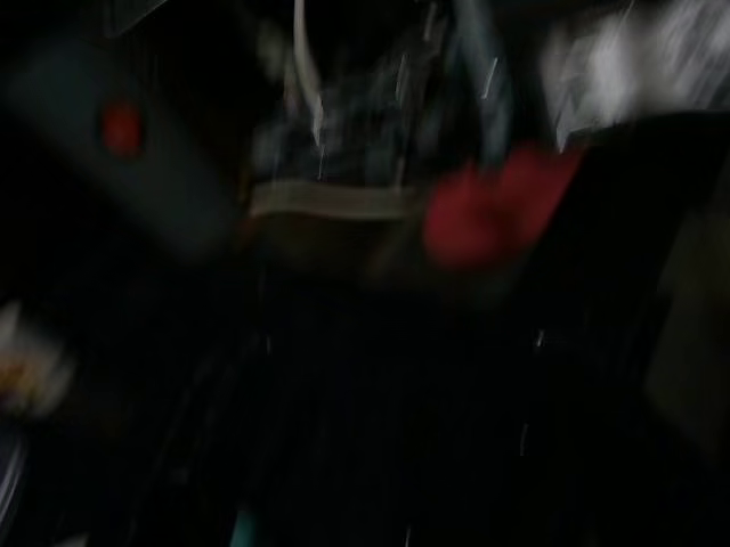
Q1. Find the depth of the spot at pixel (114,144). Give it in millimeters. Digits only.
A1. 438

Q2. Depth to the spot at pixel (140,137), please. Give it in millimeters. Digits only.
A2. 448

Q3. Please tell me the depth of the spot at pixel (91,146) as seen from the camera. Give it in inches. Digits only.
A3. 17.0

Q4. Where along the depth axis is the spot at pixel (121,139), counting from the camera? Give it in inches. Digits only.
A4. 17.3

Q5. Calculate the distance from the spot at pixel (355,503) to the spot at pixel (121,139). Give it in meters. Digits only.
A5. 0.386

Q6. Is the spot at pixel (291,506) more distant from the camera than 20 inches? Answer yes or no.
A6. no

